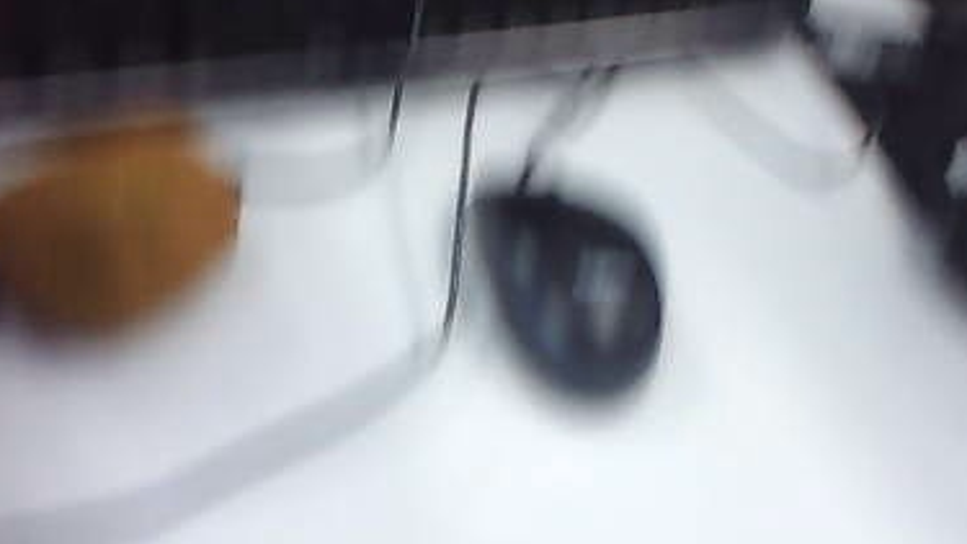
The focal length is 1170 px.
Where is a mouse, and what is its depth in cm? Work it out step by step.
Location: (571, 277)
Edge pixels: (558, 195), (591, 396)
Size in pixels = √((591 - 558)² + (396 - 195)²) = 204 px
True size ≈ 7.1 cm
Distance = focal length · true size / size in pixels = 1170 · 7.1 / 204 = 40.7 cm
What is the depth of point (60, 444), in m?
0.307
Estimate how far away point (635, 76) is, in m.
0.573
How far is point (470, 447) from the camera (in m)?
0.351
